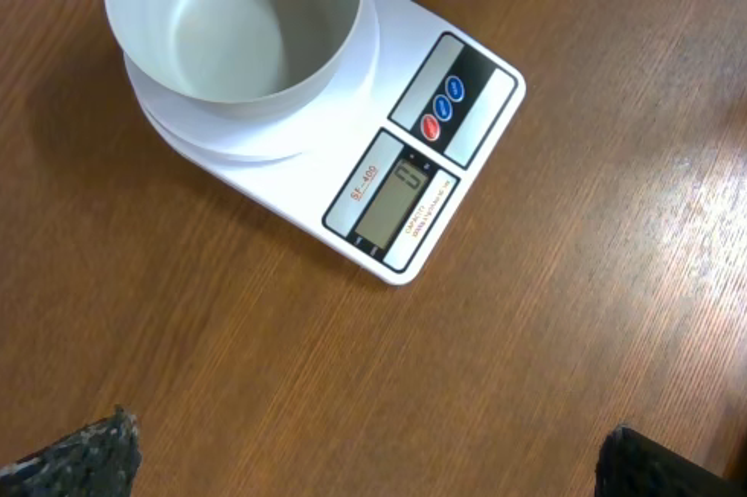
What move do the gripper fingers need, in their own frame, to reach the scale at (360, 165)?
left by 0.9 centimetres, up by 0.3 centimetres, forward by 21.3 centimetres
